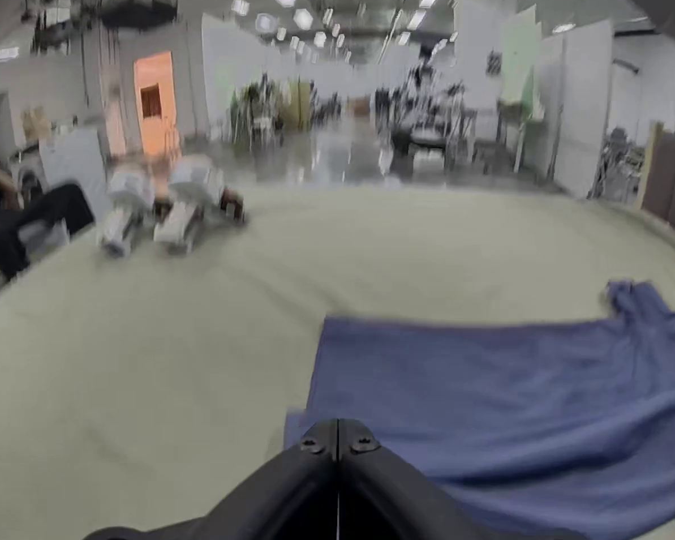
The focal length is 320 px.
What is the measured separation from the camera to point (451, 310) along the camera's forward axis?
1.274ft

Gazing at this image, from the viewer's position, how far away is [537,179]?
306.3 cm

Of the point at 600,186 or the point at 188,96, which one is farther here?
the point at 188,96

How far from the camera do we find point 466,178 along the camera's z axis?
9.899 ft

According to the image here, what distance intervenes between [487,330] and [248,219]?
544mm

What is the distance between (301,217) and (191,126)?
653.0 centimetres

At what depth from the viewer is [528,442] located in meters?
0.212

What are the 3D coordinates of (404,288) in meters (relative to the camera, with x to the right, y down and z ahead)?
(0.092, 0.026, 0.433)

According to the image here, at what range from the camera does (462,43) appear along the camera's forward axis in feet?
14.104

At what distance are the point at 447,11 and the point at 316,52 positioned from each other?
2954 mm

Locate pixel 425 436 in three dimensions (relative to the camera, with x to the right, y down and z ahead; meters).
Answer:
(0.072, 0.136, 0.233)

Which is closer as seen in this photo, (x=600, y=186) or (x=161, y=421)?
(x=161, y=421)

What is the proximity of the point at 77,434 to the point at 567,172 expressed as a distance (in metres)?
3.683

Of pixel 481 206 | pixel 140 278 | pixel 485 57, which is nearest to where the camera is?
pixel 140 278

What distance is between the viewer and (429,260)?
50.2 centimetres

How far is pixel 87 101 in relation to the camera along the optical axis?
471.7 cm

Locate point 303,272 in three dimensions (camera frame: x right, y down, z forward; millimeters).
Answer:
(-51, 4, 477)

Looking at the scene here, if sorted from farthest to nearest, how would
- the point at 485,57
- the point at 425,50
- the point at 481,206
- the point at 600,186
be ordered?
the point at 485,57 > the point at 425,50 > the point at 600,186 > the point at 481,206

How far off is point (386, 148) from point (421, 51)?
1478 mm

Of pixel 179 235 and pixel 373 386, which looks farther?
pixel 179 235

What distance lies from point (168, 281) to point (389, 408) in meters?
0.394

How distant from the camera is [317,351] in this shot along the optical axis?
13.04 inches

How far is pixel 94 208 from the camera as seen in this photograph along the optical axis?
6.303 ft
